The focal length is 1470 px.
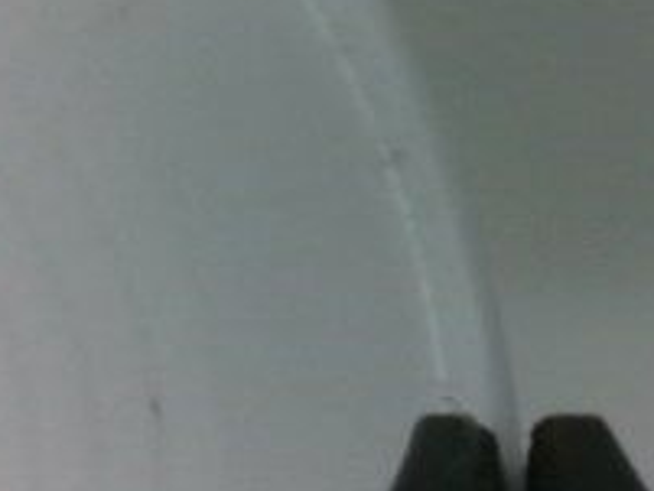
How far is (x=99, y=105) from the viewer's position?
14.2 centimetres

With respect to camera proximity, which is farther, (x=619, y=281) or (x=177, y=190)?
(x=619, y=281)

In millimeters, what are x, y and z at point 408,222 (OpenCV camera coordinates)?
(14, -4, 256)

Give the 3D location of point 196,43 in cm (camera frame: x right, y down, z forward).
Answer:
(-1.2, -1.9, 13.9)

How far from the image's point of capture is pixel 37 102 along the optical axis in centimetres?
14.3

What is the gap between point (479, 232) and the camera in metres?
0.26

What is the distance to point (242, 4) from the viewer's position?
0.454 feet

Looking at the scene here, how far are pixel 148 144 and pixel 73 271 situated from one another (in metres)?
0.01

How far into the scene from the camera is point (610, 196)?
0.25m

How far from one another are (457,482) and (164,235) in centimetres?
4.8

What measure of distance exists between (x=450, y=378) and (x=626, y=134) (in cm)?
5.2

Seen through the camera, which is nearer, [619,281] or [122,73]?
[122,73]

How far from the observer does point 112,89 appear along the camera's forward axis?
0.464 feet

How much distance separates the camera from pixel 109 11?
0.461ft

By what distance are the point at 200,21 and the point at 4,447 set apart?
1.82 inches

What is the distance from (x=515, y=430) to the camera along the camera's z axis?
248mm

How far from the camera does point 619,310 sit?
250mm

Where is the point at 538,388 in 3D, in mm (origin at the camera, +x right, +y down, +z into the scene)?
(36, 25, 253)

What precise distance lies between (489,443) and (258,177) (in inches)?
1.56

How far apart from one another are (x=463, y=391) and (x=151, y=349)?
0.380 ft
